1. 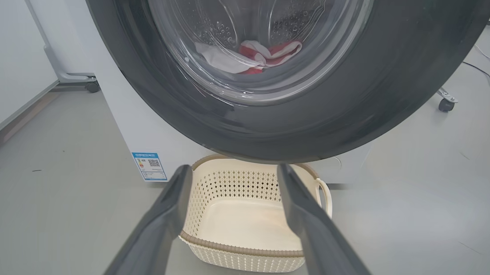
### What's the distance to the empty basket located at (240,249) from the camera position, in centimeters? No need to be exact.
33

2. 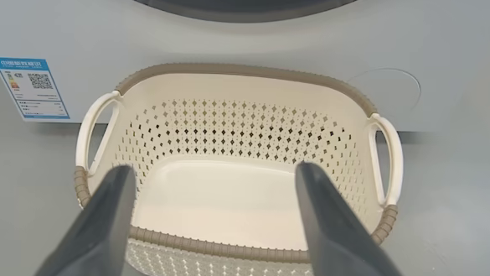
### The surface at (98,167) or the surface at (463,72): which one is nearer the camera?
surface at (98,167)

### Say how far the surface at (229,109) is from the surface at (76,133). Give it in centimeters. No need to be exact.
23

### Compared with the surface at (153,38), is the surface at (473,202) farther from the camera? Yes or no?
yes

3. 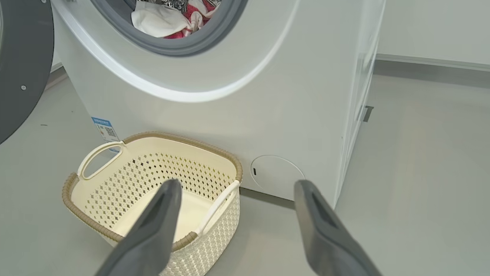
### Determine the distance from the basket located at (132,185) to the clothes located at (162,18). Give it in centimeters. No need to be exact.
32

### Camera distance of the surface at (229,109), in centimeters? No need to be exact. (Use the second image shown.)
49

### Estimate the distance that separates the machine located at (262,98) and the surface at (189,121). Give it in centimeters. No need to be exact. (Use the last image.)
16

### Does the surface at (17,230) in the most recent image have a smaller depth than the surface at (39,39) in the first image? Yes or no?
yes

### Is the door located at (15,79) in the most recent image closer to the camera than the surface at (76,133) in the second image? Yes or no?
yes

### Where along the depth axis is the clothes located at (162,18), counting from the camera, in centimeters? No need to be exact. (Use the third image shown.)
51

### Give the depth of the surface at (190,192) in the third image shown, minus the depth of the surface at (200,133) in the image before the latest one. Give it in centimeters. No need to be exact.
9

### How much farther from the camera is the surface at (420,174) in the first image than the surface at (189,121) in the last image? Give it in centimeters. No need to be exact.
12

